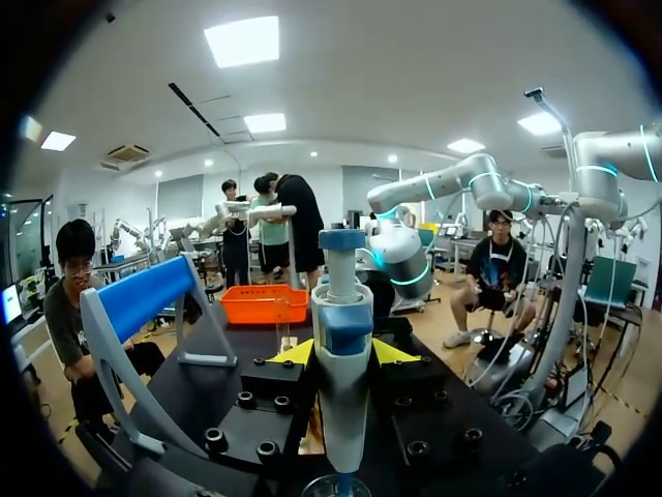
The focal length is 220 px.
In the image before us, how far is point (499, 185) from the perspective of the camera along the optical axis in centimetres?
53.6

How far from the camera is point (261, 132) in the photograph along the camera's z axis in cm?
305.4

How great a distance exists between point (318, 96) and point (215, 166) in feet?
11.052

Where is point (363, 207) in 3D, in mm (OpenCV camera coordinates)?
(598, -1388, 5794)

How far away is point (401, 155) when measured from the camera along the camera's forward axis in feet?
14.437

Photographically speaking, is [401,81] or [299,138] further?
[299,138]

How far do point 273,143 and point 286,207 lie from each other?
2241 mm

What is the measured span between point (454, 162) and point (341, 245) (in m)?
5.645

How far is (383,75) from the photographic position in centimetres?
167.5

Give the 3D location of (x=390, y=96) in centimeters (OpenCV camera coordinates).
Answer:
(61.3, -203.0, 214.9)

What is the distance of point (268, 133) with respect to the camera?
314.0 cm

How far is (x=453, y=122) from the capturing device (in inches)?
102.97

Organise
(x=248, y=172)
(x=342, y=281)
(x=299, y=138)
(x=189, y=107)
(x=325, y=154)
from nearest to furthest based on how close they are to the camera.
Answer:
(x=342, y=281)
(x=189, y=107)
(x=299, y=138)
(x=325, y=154)
(x=248, y=172)

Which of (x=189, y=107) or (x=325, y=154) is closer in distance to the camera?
(x=189, y=107)

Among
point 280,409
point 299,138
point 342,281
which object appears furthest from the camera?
point 299,138

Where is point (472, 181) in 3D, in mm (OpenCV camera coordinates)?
(431, -255, 600)

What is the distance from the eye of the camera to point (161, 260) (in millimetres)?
2222

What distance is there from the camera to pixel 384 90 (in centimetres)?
200.0

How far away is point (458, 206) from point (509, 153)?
2345mm

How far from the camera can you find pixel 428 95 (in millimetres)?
1984

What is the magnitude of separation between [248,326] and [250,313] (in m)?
0.045

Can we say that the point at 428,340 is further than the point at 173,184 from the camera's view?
No

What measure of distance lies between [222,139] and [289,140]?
1.222 meters
